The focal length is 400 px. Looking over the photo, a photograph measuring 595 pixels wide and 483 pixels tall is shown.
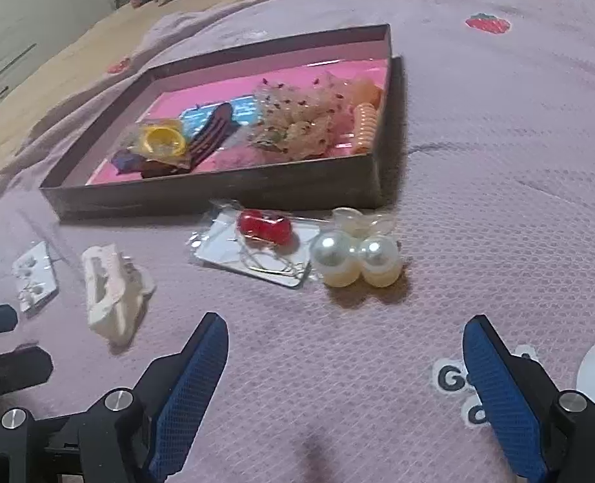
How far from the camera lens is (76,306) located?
0.25 metres

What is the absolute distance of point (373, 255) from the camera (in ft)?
0.60

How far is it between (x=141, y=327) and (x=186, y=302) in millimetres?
34

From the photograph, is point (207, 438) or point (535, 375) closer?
point (535, 375)

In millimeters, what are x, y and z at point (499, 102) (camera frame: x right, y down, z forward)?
(157, -109, 268)

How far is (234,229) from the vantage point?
24.0 centimetres

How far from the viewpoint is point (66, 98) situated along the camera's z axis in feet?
1.66

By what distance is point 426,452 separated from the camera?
0.14 meters

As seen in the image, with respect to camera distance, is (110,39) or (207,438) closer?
(207,438)

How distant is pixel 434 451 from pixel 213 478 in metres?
0.10

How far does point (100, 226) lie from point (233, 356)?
184mm

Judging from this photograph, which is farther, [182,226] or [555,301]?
[182,226]

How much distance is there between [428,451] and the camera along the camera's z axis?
0.14m

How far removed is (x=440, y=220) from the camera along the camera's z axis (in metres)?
0.21

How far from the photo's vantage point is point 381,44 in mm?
362

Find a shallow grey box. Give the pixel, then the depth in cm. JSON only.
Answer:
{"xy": [220, 194], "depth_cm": 25.3}

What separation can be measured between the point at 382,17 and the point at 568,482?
53.1 cm

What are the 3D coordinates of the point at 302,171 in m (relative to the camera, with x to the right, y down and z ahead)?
(0.002, -0.040, 0.225)

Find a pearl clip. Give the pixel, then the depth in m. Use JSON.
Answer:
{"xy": [359, 258], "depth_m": 0.185}
